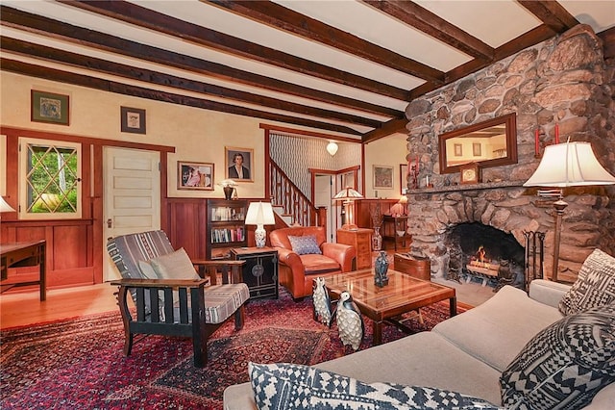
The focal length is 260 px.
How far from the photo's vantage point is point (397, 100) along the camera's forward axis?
167 inches

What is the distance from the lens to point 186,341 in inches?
84.7

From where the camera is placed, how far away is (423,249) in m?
3.94

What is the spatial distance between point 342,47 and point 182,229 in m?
3.59

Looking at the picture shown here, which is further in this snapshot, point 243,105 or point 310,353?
point 243,105

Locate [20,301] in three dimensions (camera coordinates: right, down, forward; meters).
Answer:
(-3.39, 1.14, 3.10)

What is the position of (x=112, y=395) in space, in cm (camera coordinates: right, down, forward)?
(-115, 112, 155)

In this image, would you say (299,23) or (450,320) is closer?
(450,320)

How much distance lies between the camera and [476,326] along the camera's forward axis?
1.42 m

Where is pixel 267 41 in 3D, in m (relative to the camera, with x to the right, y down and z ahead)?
(-0.43, -1.74, 2.81)

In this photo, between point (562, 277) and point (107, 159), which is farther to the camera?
point (107, 159)

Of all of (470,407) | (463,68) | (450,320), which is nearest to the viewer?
(470,407)

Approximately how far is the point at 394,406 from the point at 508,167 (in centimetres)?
337

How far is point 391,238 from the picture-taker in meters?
6.50

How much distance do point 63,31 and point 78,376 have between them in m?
3.03

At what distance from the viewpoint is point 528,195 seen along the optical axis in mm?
2752

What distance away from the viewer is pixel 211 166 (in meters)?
4.57

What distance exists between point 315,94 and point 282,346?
11.0ft

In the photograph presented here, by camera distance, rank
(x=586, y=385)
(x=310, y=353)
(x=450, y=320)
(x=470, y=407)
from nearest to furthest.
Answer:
(x=470, y=407) → (x=586, y=385) → (x=450, y=320) → (x=310, y=353)

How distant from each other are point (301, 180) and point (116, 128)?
173 inches

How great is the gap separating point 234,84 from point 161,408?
374 cm

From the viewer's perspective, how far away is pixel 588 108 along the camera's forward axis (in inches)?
92.7

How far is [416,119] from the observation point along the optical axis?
13.4 ft
